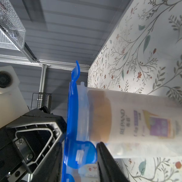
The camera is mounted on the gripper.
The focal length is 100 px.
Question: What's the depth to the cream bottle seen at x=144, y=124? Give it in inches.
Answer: 4.4 inches

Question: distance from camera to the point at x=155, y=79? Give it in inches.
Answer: 7.6 inches

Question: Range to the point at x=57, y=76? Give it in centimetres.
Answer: 82.7 centimetres

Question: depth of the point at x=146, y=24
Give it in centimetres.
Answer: 22.5 centimetres

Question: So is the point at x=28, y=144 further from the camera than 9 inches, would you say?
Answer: Nope

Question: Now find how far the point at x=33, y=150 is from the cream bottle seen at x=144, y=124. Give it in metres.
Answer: 0.128 metres

